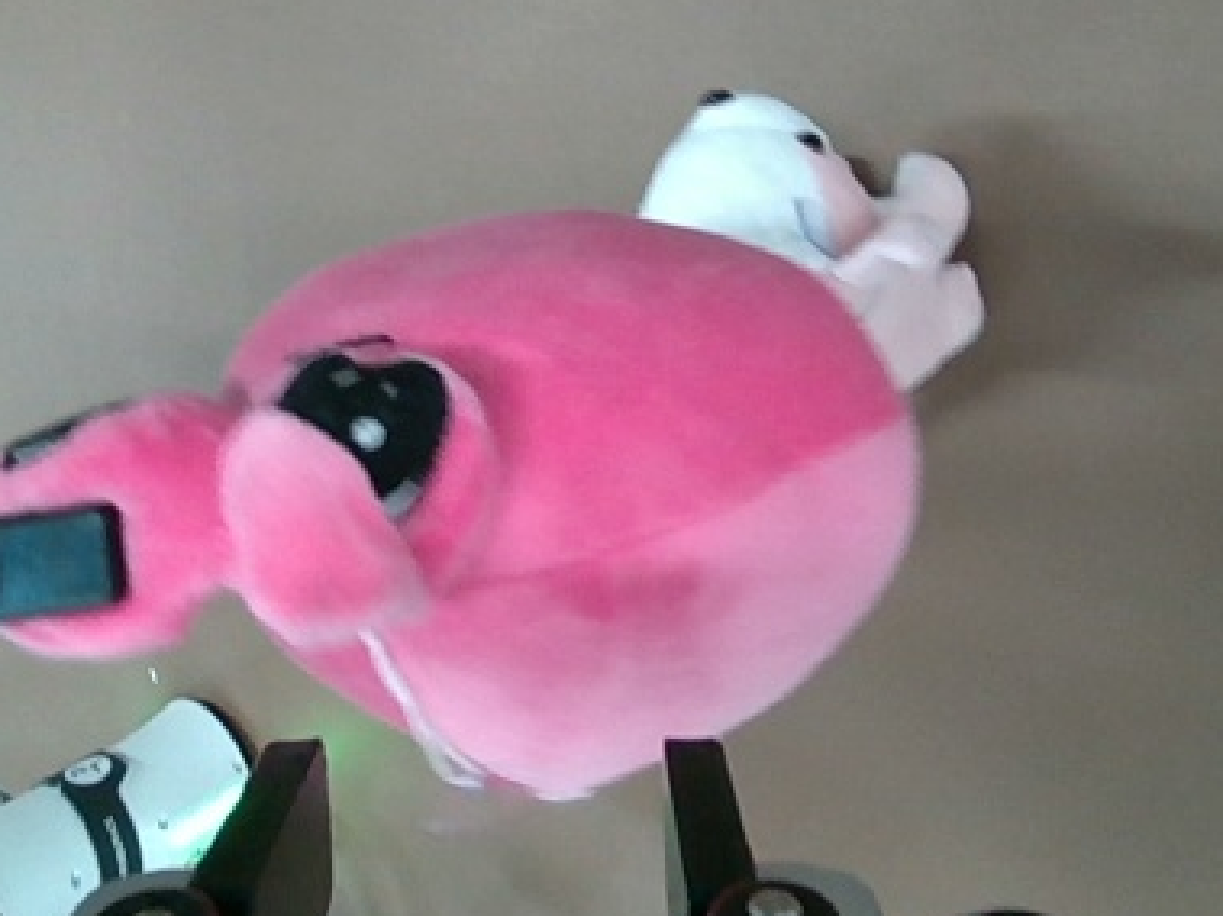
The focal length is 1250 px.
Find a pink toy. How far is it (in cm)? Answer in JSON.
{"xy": [553, 478], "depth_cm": 26.5}
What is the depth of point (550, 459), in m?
0.266
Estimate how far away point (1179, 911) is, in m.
0.601
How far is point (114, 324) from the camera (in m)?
1.092
